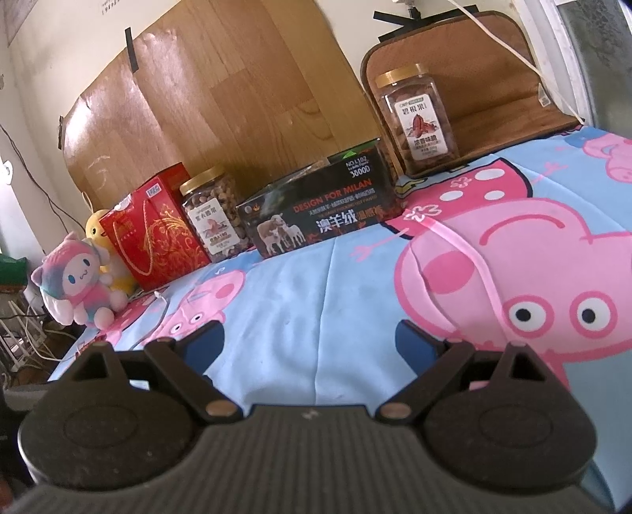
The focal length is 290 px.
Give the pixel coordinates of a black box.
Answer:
(320, 208)

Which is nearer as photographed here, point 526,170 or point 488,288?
point 488,288

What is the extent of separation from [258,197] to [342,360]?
244 mm

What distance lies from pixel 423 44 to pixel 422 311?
48.3 cm

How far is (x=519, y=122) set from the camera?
403 millimetres

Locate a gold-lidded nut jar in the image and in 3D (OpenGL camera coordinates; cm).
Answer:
[215,216], at (-15.6, 6.4, -47.0)

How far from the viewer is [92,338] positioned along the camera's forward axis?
463 mm

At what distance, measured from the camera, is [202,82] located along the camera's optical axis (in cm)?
48.7

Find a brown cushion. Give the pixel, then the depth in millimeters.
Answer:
(494, 71), 394 millimeters

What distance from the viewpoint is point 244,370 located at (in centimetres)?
21.0

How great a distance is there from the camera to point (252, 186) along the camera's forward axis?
1.926 ft

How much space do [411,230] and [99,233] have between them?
0.620 metres

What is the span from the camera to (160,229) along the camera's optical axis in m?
0.498

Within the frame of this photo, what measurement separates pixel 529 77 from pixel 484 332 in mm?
574

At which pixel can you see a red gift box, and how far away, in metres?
(154,233), 0.503 metres

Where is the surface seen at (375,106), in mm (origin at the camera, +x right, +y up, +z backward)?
(119, 270, -481)

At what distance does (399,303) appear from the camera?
197 millimetres

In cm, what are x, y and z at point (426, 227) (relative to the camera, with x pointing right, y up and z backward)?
(11.2, 2.6, -26.7)

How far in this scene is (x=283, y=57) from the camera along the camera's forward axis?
45.5cm

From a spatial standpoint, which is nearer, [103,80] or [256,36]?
[256,36]
